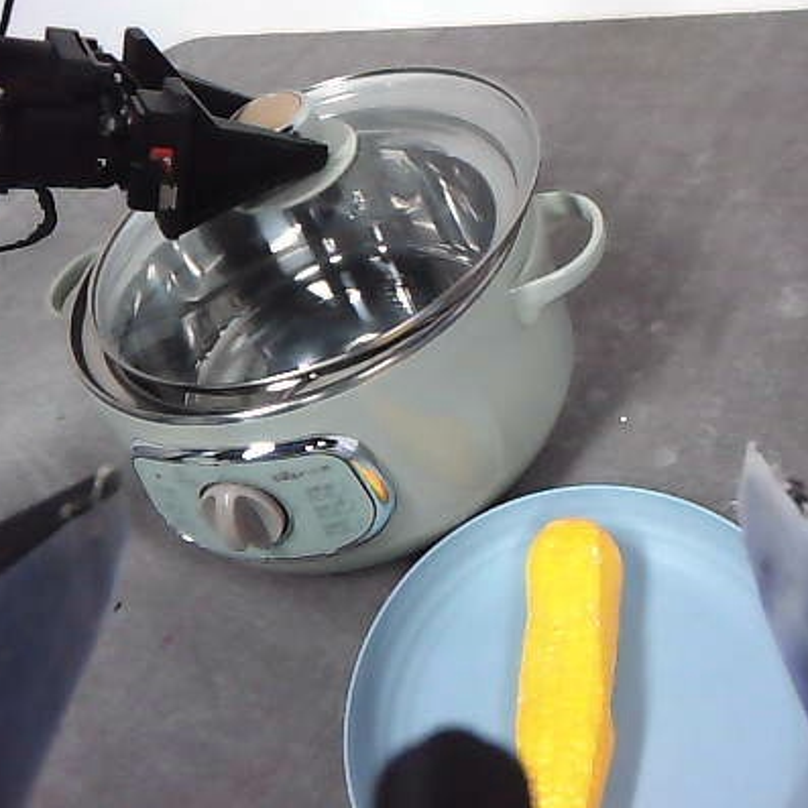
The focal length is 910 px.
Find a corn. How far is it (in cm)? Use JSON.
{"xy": [570, 656], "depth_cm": 36.2}
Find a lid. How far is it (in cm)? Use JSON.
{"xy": [385, 220], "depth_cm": 55.7}
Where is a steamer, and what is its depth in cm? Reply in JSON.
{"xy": [444, 404], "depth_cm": 39.8}
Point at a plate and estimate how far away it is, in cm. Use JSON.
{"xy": [424, 666], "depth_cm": 41.0}
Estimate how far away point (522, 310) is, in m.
0.414
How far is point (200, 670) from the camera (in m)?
0.449
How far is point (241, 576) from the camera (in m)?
0.484
